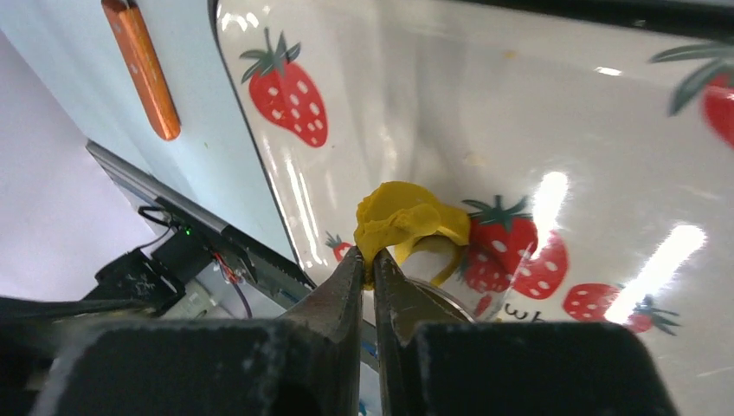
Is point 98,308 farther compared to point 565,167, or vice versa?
point 98,308

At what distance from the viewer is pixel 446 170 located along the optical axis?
0.543ft

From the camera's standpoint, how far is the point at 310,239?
0.297 meters

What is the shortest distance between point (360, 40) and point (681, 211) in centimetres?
12.5

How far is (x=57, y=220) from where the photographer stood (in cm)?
64.2

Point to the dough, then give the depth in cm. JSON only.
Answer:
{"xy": [407, 218], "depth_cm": 13.3}

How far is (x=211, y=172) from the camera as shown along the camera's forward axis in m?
0.353

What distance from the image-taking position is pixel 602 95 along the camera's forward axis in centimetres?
10.7

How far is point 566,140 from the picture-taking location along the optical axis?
0.403 feet

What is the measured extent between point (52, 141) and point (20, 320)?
1.872ft

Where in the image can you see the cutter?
[450,299]

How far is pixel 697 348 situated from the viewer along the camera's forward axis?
147 mm

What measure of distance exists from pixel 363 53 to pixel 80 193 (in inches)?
28.35

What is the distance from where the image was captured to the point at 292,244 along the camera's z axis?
0.302m

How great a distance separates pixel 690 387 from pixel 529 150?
0.134m

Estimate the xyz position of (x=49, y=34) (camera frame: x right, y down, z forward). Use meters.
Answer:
(-0.322, -0.176, 0.371)

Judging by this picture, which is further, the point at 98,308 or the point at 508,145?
the point at 98,308

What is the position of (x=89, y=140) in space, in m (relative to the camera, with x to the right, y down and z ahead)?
(-0.480, -0.118, 0.630)

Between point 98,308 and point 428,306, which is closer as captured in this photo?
point 428,306
